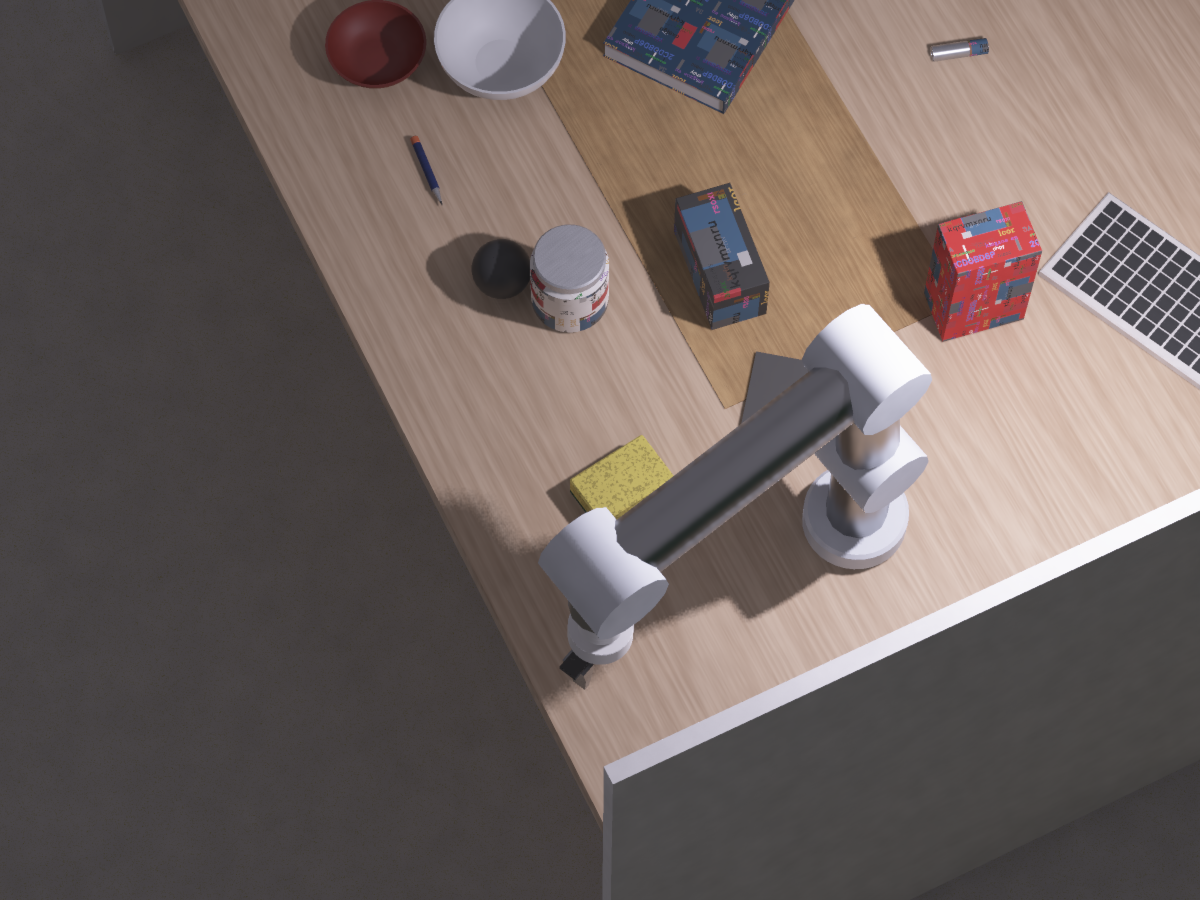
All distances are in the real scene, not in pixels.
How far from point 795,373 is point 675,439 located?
153mm

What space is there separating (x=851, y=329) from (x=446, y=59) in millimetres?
806

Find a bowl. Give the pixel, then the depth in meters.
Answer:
(499, 45), 3.759 meters

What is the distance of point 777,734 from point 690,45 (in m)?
0.894

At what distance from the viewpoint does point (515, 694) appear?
167.75 inches

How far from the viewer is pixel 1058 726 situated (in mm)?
3734

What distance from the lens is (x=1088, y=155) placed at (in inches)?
146.02

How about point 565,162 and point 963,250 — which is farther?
point 565,162

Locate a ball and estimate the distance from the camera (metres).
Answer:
(501,268), 3.577 metres

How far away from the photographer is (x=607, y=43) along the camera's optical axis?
3.732m

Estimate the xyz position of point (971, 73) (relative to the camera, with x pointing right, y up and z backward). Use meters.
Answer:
(0.426, 0.432, -3.753)

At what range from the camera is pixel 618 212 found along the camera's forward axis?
12.058ft

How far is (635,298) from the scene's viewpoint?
3.634 meters

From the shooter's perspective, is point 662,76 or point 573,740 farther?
point 662,76

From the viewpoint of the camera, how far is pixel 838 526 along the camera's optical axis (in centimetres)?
347.1

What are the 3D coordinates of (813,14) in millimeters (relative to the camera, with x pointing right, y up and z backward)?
(247, 504, -3784)

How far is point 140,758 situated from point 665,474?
3.419 ft

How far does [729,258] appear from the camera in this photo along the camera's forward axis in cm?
356.4
